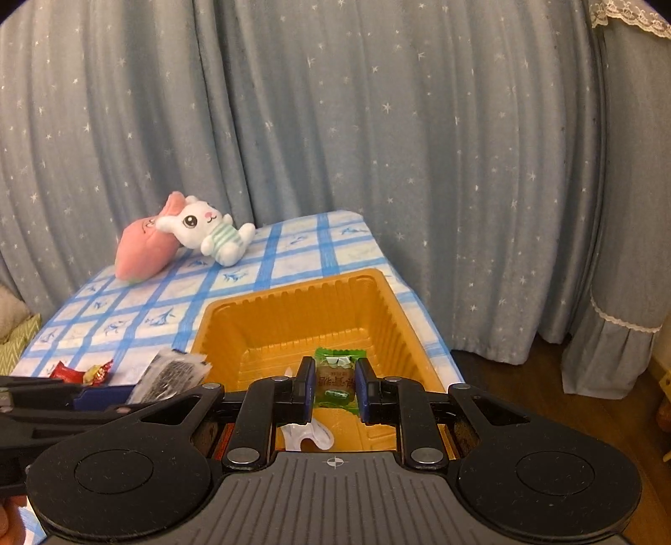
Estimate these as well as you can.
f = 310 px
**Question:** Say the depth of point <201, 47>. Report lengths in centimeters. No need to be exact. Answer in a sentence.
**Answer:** The estimated depth of point <201, 47> from the camera is 55 cm.

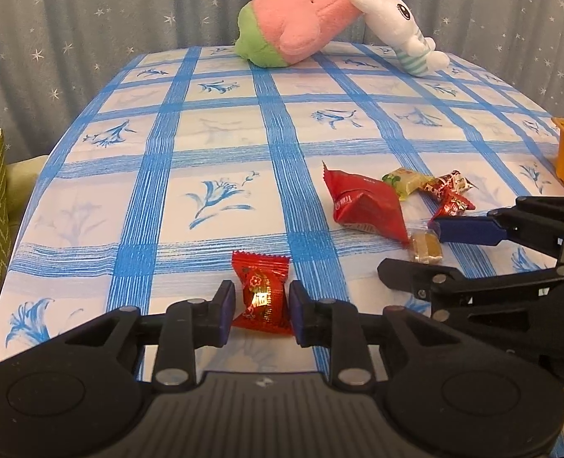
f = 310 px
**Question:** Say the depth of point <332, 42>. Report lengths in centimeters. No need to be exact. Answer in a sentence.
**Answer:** The estimated depth of point <332, 42> from the camera is 56 cm.

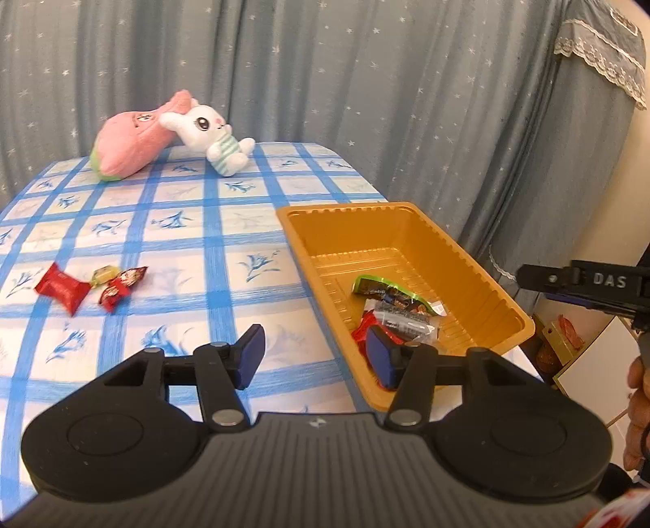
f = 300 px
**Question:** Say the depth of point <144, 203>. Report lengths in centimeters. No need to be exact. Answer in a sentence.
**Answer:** The estimated depth of point <144, 203> from the camera is 44 cm.

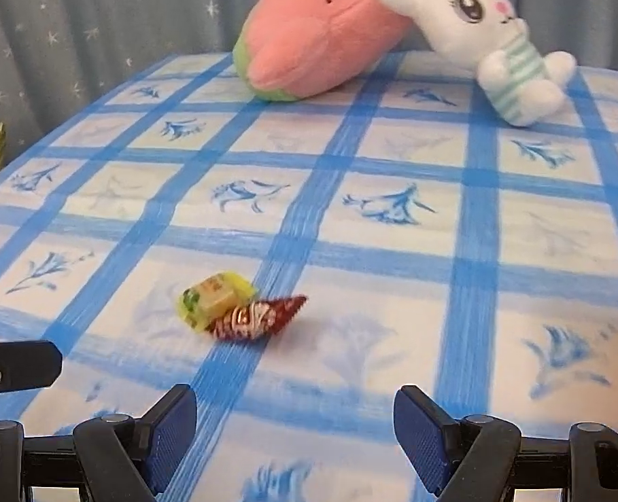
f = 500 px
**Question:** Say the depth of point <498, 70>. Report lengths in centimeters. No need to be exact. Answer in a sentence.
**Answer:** The estimated depth of point <498, 70> from the camera is 39 cm.

